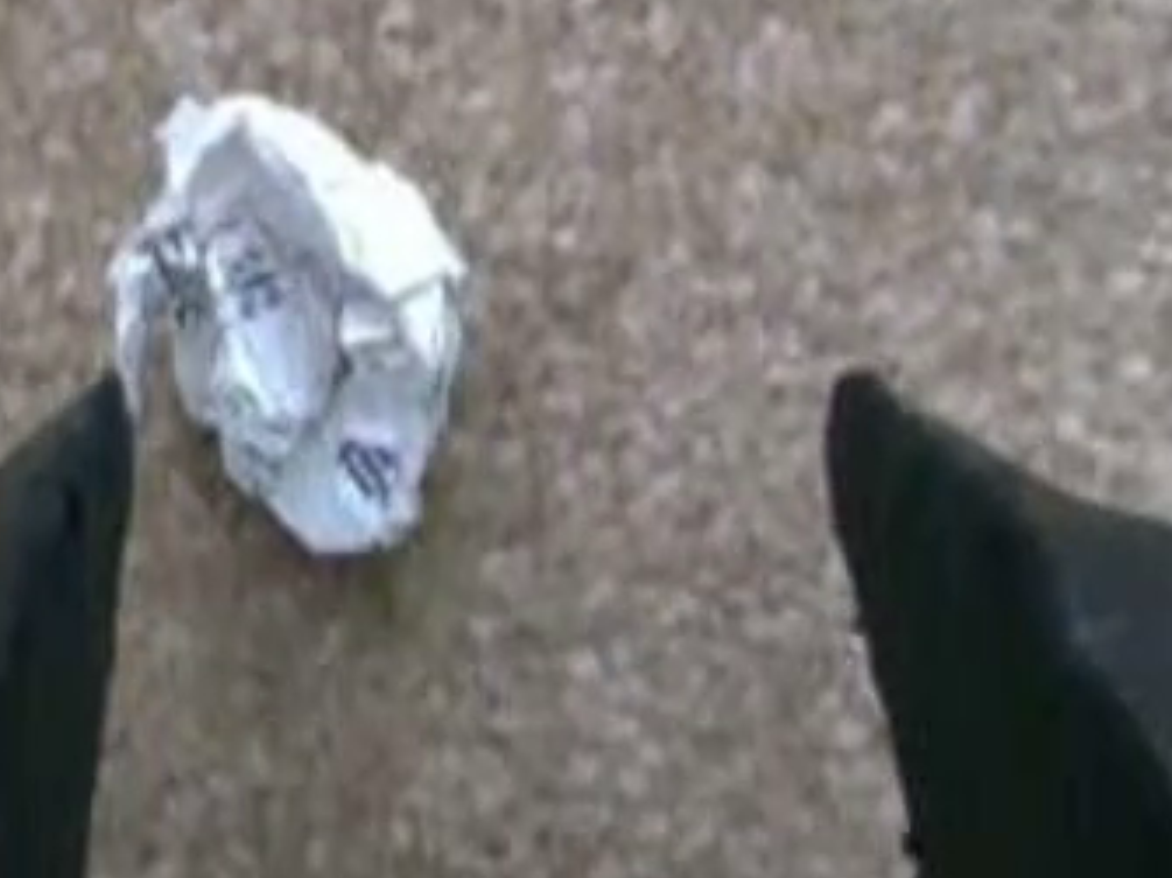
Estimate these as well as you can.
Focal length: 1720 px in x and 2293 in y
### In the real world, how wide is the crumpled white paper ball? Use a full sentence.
Measured across, the crumpled white paper ball comes to 1.3 inches.

